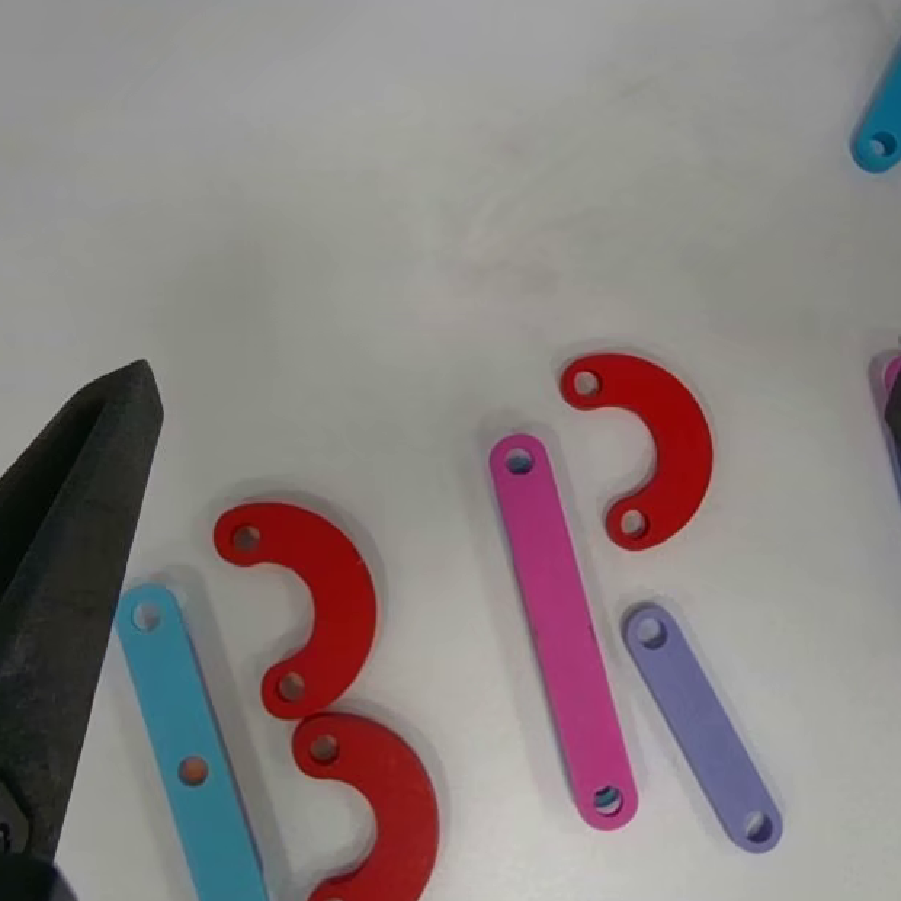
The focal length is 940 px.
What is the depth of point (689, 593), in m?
0.321
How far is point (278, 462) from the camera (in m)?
0.319
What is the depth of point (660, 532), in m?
0.318
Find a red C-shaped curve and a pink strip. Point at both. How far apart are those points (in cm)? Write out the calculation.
Red C-shaped curve: at (271, 534), depth ~ 30.9 cm
Pink strip: at (542, 551), depth ~ 31.3 cm
Offset across the image ~ 9.0 cm
Depth offset = 31.3 - 30.9 = 0.4 cm
Total distance = sqrt(offset across the image**2 + depth offset**2) = sqrt(9.0**2 + 0.4**2) = 9.0 cm
